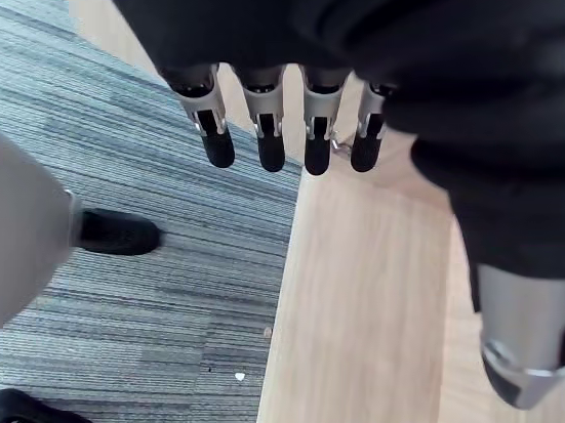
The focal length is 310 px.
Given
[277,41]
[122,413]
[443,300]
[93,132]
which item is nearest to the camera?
[277,41]

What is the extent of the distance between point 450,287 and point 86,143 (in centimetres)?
73.3

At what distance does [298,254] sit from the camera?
570 mm

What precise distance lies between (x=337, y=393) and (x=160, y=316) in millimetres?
331

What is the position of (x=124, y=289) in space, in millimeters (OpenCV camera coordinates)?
(-252, 126, 522)

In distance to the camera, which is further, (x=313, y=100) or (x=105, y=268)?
(x=105, y=268)

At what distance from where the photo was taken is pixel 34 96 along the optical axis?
1.766 ft

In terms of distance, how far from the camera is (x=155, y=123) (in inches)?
23.17

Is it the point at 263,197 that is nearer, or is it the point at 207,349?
the point at 207,349

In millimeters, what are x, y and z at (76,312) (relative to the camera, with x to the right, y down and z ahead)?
(-310, 155, 495)

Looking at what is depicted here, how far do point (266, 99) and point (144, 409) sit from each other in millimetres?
553

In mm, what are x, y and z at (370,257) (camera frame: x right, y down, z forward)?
(174, 90, 592)

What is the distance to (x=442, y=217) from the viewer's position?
25.98 inches

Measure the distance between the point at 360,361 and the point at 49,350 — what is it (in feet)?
1.611

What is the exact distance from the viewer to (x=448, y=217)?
0.666 meters

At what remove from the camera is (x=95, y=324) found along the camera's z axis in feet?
1.640

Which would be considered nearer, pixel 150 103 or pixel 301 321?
pixel 301 321

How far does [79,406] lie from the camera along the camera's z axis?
474mm

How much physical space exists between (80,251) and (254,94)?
50.0 cm

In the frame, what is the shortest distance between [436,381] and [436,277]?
0.206 metres

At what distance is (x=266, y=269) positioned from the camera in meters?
0.601

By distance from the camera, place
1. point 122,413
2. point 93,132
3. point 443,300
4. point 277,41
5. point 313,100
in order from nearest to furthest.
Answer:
point 277,41 < point 313,100 < point 122,413 < point 93,132 < point 443,300

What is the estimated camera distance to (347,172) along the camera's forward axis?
0.591 metres
